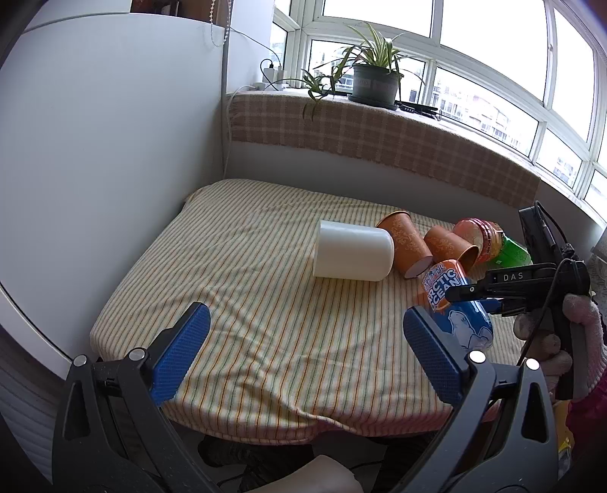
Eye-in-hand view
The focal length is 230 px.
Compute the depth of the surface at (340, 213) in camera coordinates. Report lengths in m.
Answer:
0.440
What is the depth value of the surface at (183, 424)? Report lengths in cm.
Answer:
16.4
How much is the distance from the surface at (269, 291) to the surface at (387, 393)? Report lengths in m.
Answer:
0.182
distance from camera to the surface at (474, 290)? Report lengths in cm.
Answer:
19.6
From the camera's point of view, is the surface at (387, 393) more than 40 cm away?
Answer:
no
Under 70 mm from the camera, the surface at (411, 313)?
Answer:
no
